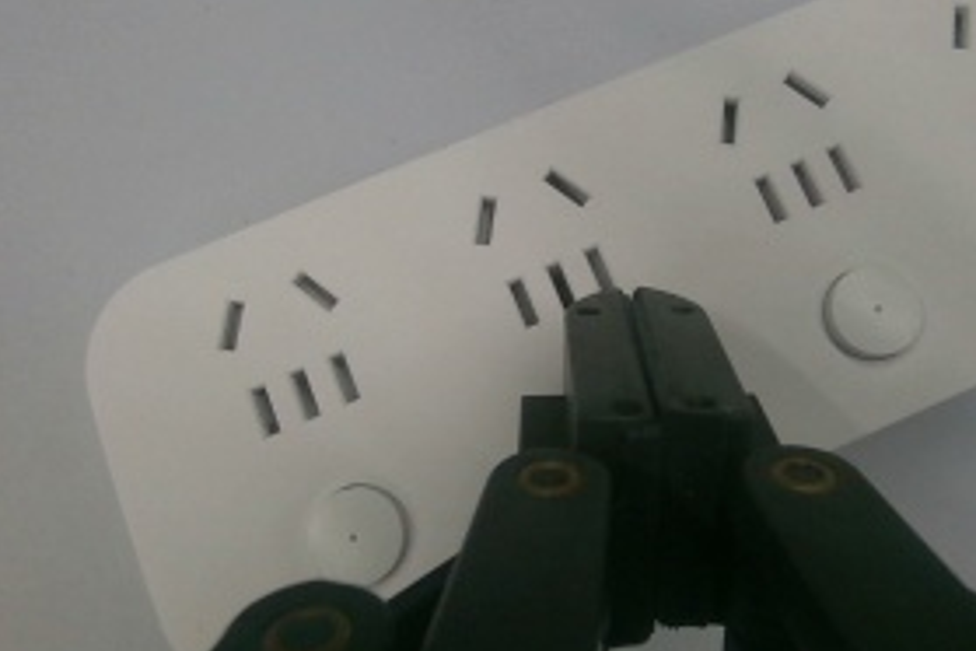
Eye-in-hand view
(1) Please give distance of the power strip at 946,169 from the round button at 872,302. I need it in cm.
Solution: 2.6 cm.
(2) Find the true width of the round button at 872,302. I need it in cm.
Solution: 1.4 cm.
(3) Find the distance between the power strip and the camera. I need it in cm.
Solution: 12.0 cm.
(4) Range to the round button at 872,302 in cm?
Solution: 11.6 cm.
